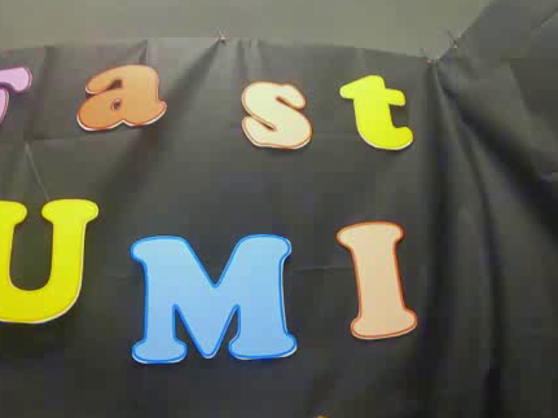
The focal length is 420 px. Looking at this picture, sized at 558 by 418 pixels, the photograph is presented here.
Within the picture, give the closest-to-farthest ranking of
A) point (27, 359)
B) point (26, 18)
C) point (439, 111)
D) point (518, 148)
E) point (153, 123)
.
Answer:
point (27, 359) → point (518, 148) → point (153, 123) → point (439, 111) → point (26, 18)

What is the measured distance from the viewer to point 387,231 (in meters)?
1.021

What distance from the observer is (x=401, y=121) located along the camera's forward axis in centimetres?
118.1

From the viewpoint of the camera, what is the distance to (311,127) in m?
1.120

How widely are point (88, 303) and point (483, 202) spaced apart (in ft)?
3.209

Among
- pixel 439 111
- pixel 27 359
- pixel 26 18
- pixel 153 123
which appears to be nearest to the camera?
pixel 27 359

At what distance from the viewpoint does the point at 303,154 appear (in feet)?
3.535

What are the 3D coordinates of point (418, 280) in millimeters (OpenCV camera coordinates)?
(344, 186, 980)

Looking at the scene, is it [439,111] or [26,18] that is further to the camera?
[26,18]

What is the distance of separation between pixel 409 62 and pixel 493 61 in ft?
1.183

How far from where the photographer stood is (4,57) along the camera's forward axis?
41.19 inches

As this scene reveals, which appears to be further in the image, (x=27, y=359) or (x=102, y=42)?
(x=102, y=42)

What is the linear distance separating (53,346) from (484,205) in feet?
3.550

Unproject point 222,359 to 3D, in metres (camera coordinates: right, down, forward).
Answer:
(-0.114, 0.363, 0.841)

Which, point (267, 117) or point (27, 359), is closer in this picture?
point (27, 359)

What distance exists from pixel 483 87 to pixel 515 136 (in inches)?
8.72

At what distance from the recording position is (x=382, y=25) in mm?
2314

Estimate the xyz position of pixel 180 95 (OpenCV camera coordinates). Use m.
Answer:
(-0.253, -0.360, 1.095)

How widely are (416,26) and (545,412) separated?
2.418 meters

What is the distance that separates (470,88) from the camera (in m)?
1.081

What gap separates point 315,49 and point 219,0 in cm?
124.1

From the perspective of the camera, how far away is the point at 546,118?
78.6cm

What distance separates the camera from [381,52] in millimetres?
1299
